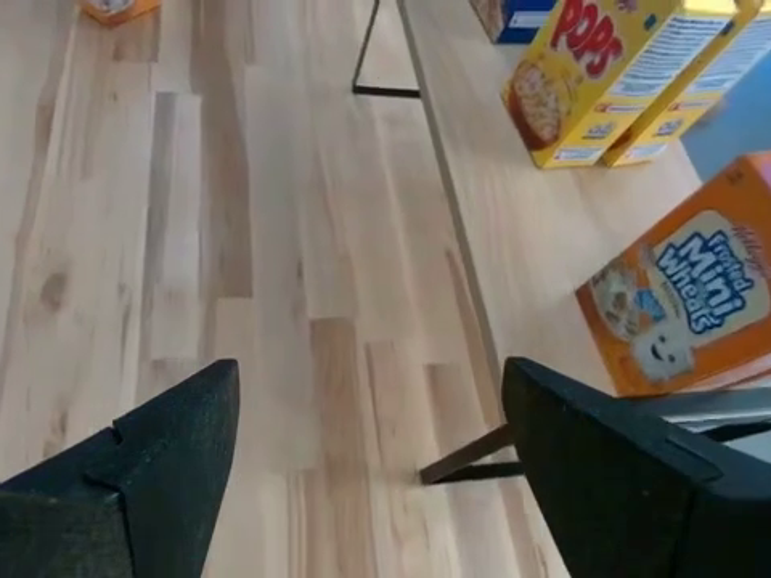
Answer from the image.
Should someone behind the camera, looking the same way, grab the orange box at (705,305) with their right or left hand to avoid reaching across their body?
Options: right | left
right
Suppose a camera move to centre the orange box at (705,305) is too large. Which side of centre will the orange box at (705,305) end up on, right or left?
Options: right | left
left
